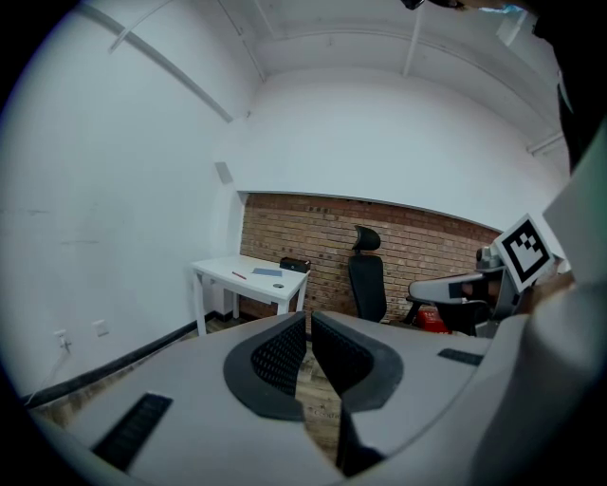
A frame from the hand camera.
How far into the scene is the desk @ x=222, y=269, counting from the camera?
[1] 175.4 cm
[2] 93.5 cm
2
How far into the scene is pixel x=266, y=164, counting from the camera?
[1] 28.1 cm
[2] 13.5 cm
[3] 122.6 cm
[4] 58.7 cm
3
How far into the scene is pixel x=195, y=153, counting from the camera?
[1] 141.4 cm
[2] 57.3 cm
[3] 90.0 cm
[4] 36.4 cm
3
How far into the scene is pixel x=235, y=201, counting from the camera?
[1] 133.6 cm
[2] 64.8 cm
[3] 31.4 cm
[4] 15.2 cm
1
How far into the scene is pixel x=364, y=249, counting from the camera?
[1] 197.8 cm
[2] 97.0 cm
2
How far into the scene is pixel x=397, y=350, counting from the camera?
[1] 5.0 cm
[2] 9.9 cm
1
